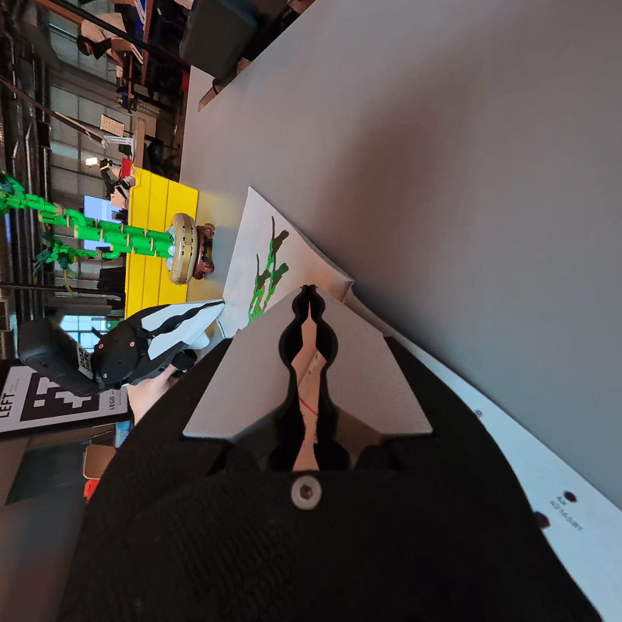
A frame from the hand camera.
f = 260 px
> How long would a straight line from point 125,25 to point 170,167 be? Give it in cm. Answer in JSON.
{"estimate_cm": 147.4}
> Would you say point 477,0 is behind point 91,227, depth-wise, from the camera's view? Answer in JSON.
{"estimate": false}
> Estimate depth: point 296,465. Give it in cm. Answer in JSON.
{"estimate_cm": 17.9}
> How far is point 170,167 from where the picture was taken? Give it in cm. Answer in JSON.
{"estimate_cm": 385.6}
> Along the viewing direction, how far away is point 554,445? Give it in cm. Answer in JSON.
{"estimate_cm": 7.8}
> Which one is closer to the lens, point 290,464 or point 125,25, in this image? Answer in JSON.
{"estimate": "point 290,464"}
> How far would I have to move to get from point 296,465 to point 477,0 in a straight line? Give it in cm. Answer in JSON.
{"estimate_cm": 25.1}
